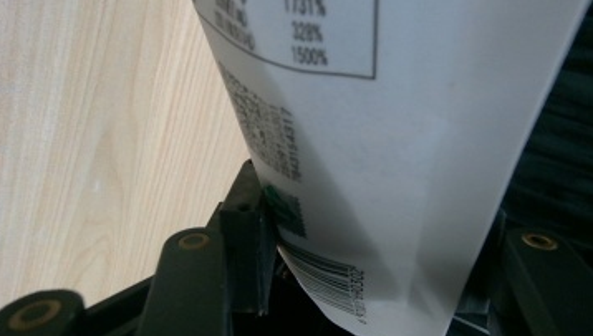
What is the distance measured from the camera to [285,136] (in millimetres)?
63

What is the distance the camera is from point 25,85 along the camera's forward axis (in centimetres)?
16.0

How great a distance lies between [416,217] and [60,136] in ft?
0.612

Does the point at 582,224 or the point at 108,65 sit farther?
the point at 582,224

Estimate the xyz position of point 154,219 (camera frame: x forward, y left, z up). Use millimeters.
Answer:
(290, 111, -40)

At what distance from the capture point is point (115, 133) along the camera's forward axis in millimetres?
216

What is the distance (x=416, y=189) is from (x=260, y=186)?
0.126 ft

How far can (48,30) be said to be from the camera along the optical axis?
0.159 metres

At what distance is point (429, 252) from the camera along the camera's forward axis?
71 mm

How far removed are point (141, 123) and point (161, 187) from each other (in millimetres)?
65

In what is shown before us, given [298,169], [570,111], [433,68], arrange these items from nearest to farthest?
[433,68] < [298,169] < [570,111]

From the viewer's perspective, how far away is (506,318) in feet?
0.230

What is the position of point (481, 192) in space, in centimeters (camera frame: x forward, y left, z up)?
(5.9, -3.1, -0.4)

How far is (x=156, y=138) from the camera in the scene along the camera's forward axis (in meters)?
0.252

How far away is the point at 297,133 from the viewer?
0.061 meters

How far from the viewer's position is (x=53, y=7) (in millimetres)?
157

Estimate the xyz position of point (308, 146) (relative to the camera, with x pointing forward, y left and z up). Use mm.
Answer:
(62, -2, 4)

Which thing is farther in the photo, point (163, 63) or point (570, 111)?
point (570, 111)

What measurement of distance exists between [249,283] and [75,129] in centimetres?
16.0

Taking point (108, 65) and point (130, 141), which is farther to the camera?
point (130, 141)

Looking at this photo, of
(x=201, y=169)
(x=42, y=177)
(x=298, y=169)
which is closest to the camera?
(x=298, y=169)
